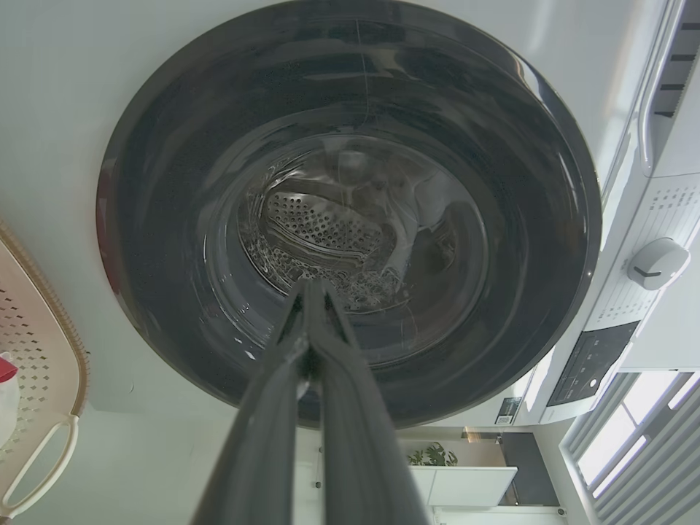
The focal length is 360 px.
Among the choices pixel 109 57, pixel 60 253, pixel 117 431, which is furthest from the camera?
pixel 117 431

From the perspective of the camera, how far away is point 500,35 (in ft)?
0.93

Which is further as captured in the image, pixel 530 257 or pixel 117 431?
pixel 117 431

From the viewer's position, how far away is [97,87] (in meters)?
0.29

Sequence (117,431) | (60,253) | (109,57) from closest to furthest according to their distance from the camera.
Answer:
(109,57), (60,253), (117,431)

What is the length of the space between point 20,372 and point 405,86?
525 millimetres

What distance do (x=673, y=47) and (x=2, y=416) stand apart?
0.73m

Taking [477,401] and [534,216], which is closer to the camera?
[534,216]

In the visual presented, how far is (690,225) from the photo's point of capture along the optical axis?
0.38 meters

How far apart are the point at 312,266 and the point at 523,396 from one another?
1.176 ft

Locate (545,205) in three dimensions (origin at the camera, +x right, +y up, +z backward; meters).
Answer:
(0.164, 0.047, -0.319)

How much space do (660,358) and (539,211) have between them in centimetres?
36.5

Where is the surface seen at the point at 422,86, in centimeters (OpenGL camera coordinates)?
(5.5, 13.4, -28.2)

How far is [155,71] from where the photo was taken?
26.3cm

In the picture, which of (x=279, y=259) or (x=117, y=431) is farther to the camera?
(x=117, y=431)

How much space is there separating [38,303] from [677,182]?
26.20 inches

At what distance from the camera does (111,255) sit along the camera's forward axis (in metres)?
0.33

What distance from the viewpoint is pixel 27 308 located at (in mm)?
348

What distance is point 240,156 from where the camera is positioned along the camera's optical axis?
12.99 inches

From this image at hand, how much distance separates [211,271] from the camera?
0.39 meters

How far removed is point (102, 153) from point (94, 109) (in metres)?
0.04

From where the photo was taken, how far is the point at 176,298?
14.80 inches

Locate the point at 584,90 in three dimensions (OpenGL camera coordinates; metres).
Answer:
(0.187, 0.138, -0.305)
